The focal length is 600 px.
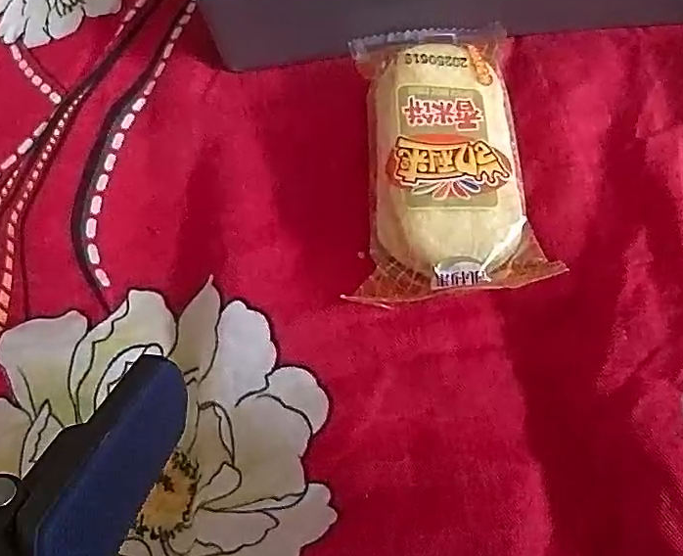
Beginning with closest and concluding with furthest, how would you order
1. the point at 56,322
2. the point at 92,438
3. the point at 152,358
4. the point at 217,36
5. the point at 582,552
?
the point at 92,438 → the point at 152,358 → the point at 582,552 → the point at 56,322 → the point at 217,36

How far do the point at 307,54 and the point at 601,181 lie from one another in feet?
0.370

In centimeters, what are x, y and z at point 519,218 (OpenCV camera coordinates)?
(4.9, -1.6, 16.0)

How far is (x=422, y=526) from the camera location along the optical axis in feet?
0.465

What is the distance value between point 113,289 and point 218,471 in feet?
0.220

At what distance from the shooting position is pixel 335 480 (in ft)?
0.493

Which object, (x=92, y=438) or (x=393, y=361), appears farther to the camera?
(x=393, y=361)

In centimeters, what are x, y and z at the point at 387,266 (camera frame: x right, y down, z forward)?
(1.2, -0.3, 16.1)

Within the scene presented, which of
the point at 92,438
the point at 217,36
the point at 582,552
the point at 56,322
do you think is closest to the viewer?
the point at 92,438

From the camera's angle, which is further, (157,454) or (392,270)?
(392,270)

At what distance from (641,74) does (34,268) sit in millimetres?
220

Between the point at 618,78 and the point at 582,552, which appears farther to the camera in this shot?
the point at 618,78

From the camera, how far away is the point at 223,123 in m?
0.203

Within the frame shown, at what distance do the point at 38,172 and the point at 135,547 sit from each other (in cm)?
12.8

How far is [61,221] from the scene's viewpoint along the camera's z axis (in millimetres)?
190

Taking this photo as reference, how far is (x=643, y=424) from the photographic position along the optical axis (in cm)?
14.1

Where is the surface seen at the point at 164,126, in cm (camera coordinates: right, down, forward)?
(-6.4, -5.1, 20.5)

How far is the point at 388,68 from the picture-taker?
0.177 meters

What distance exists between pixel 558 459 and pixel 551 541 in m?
0.022

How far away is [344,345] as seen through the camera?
0.166 metres

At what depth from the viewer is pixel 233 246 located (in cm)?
18.3

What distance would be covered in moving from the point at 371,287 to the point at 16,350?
0.373 feet

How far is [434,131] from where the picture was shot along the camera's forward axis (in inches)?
6.54
